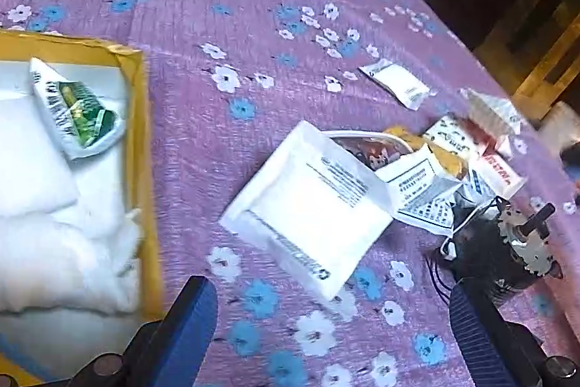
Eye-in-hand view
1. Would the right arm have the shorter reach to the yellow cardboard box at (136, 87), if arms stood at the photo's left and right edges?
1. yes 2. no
2
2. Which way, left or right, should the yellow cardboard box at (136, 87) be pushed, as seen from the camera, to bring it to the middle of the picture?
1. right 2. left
1
